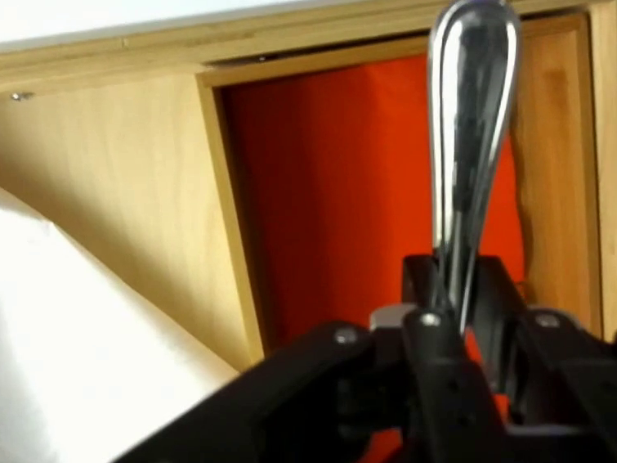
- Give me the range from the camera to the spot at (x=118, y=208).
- 0.300 meters
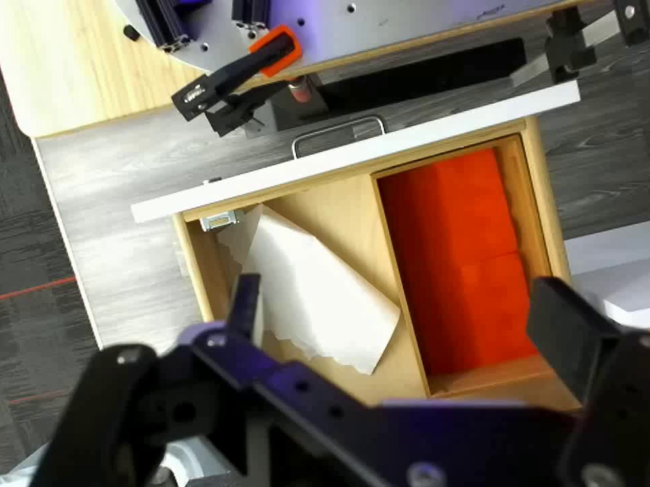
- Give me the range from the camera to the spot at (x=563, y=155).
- 1.289 meters
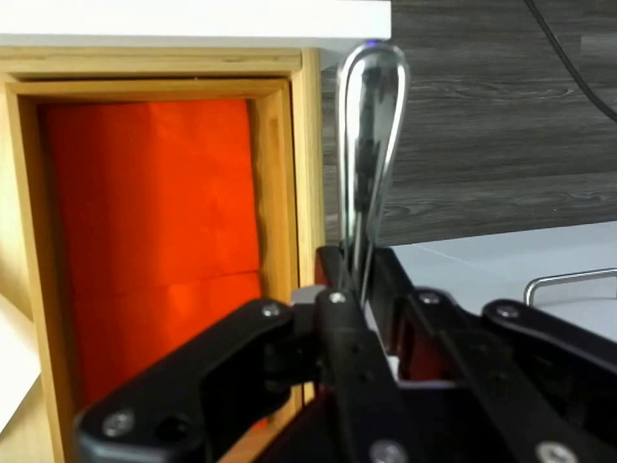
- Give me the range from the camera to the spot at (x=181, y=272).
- 0.333 meters
